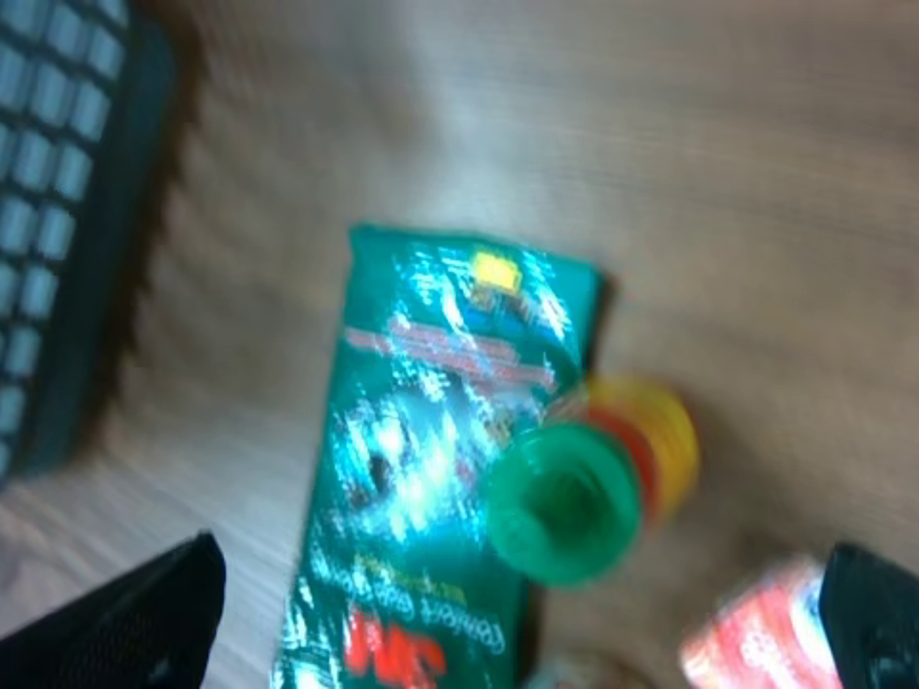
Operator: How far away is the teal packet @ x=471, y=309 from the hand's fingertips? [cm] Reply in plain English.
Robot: Straight-line range from the fingertips to the teal packet @ x=471, y=309: 22 centimeters.
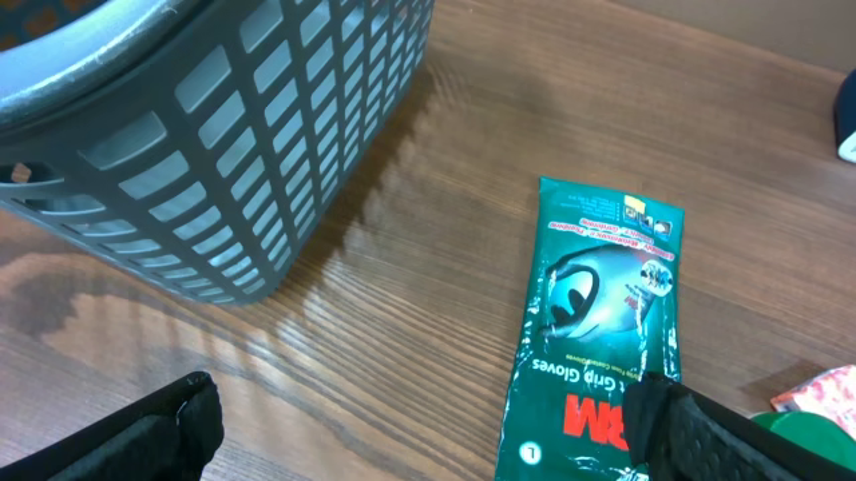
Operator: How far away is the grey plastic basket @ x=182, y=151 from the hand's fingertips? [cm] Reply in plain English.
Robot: Straight-line range from the fingertips to the grey plastic basket @ x=182, y=151: 14 centimeters.
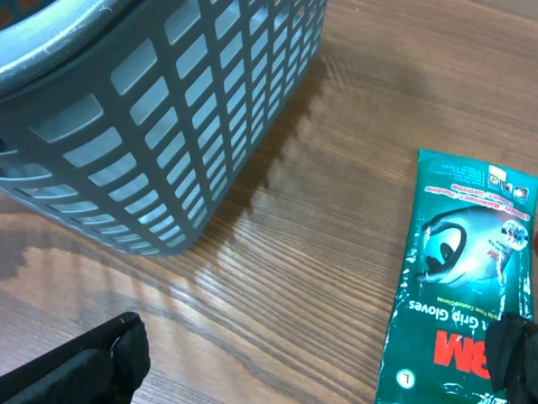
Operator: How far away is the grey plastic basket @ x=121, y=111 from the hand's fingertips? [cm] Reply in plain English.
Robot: Straight-line range from the fingertips to the grey plastic basket @ x=121, y=111: 14 centimeters.
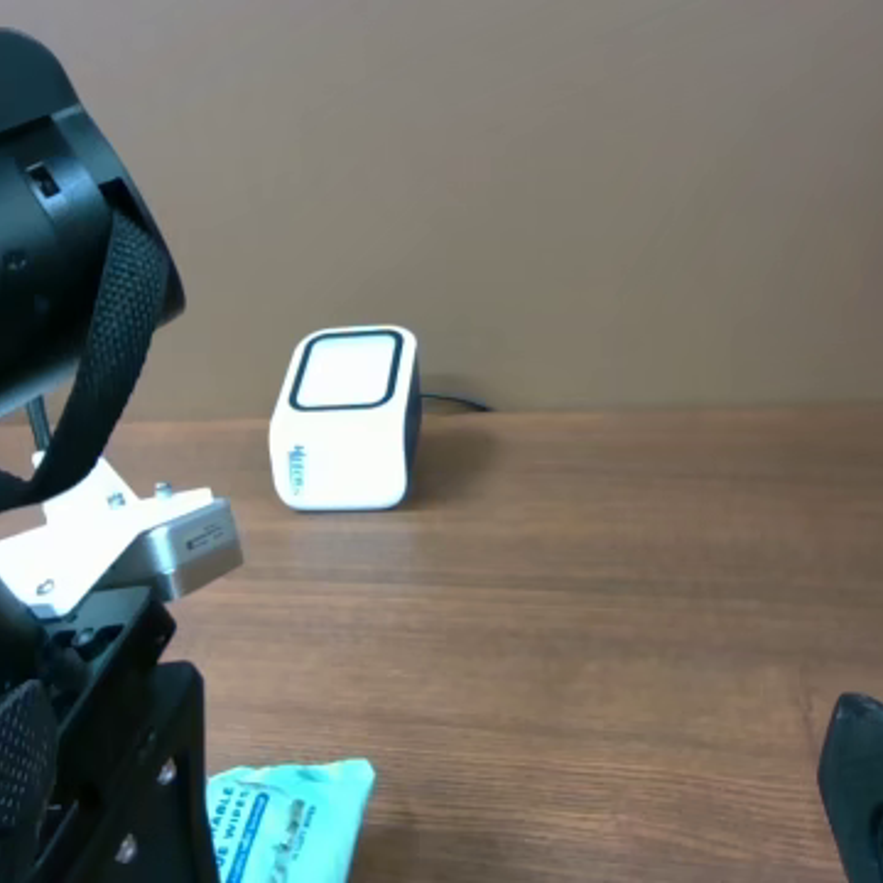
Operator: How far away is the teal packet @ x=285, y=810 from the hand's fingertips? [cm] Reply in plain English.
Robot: Straight-line range from the fingertips to the teal packet @ x=285, y=810: 21 centimeters.
